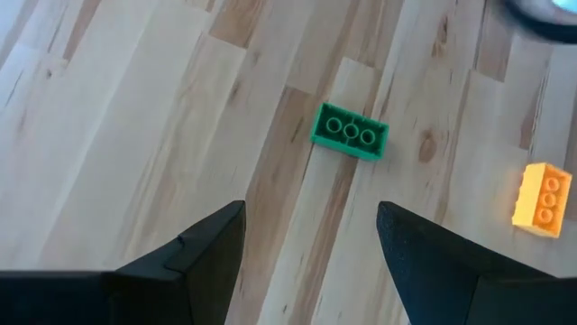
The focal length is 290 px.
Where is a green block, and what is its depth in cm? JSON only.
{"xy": [347, 132], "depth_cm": 26.3}
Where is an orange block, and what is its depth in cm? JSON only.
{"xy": [544, 192], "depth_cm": 27.7}
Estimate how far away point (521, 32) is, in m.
0.32
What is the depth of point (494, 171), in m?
0.29
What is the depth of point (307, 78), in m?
0.28
